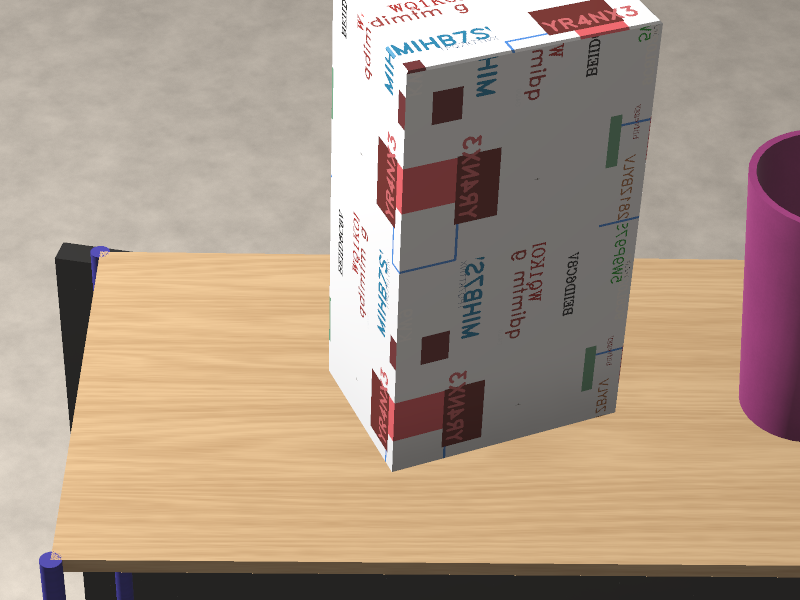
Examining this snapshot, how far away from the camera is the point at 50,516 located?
93.93 inches

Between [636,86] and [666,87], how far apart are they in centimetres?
247.0

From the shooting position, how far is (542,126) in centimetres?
72.4

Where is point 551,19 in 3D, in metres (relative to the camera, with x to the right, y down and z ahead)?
(0.052, -0.097, 0.717)

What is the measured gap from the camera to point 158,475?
2.597 ft

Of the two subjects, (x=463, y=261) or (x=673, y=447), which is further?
(x=673, y=447)

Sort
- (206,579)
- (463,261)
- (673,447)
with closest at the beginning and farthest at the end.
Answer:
(463,261), (673,447), (206,579)

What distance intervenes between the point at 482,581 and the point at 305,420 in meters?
0.818

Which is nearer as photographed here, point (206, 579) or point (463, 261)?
point (463, 261)

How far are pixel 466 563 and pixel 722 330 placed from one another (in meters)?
0.179

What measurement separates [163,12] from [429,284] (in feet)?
8.604

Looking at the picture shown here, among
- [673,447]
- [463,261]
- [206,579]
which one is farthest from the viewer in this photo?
[206,579]

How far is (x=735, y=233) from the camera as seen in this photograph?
286.9 cm

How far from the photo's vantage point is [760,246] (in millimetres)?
772

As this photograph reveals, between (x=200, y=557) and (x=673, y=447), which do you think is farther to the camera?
(x=673, y=447)

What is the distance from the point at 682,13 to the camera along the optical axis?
10.982 ft

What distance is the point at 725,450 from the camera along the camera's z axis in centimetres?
81.3

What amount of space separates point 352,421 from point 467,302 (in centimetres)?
8.8

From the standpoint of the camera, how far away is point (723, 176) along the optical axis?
2.979 meters

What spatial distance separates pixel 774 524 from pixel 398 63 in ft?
0.765

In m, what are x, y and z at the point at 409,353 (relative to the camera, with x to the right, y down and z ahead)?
(0.003, 0.020, 0.763)

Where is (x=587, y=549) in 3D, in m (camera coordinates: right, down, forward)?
(0.069, 0.092, 0.767)

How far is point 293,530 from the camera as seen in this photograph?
770 millimetres
